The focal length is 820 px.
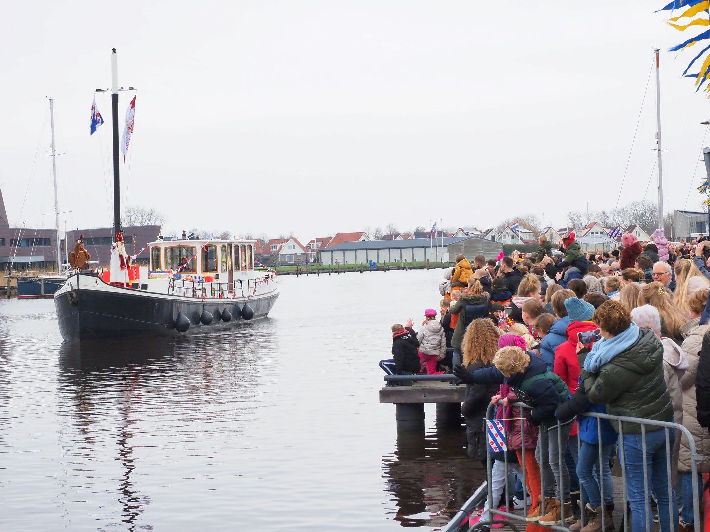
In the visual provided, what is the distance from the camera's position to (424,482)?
32.8ft

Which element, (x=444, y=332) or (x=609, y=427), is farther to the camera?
(x=444, y=332)

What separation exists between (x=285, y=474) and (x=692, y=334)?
20.8ft

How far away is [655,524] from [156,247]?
31.5m

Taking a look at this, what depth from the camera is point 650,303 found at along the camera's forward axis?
6559 mm

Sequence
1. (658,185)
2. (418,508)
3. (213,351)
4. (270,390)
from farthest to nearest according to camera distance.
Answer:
(658,185) > (213,351) > (270,390) > (418,508)

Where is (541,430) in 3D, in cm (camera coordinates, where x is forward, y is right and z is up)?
(623, 142, -125)

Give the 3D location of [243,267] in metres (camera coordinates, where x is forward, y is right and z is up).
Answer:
(39.03, -5.31, -0.08)

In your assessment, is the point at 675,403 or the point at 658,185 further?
the point at 658,185

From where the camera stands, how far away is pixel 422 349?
1227cm

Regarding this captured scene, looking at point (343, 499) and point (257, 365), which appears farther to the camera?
point (257, 365)

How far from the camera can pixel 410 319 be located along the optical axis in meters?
12.4

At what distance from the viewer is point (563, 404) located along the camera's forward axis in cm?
592

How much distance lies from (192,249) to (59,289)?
21.2 feet

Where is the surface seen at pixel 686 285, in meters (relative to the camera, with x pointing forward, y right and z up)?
(8.07, 3.28, -0.19)

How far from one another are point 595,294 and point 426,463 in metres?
4.32

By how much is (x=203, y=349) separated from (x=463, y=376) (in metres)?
21.9

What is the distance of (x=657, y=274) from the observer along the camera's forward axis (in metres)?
9.14

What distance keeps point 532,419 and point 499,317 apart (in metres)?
4.34

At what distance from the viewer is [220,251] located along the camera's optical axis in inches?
1437

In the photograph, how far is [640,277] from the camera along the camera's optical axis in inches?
398

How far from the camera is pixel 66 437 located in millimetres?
13766

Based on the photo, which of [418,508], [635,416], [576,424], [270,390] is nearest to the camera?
[635,416]
